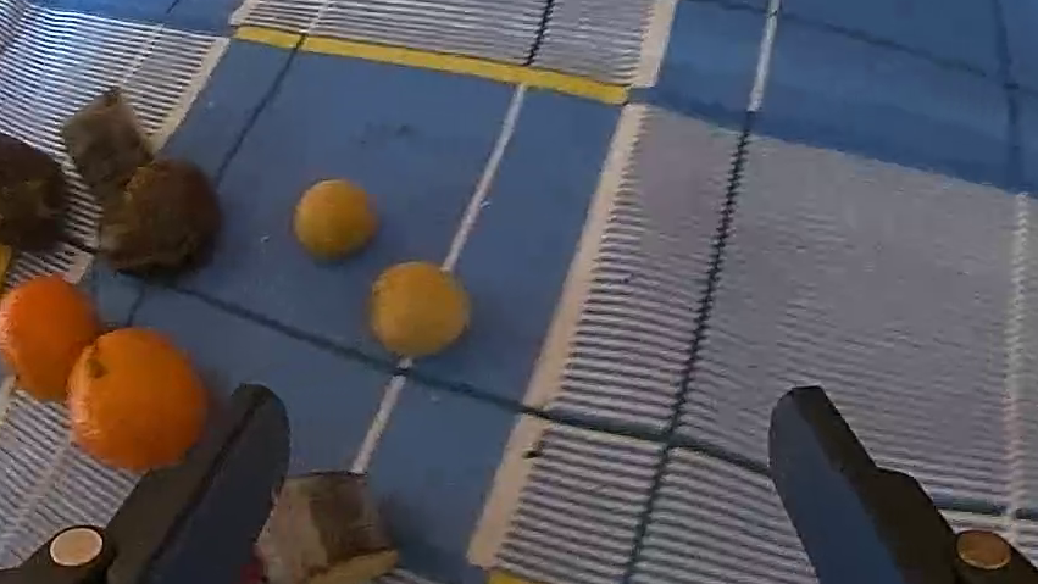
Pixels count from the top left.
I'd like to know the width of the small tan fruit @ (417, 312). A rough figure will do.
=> 1 inch
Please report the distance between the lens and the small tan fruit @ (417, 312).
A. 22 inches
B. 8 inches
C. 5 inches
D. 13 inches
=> B. 8 inches
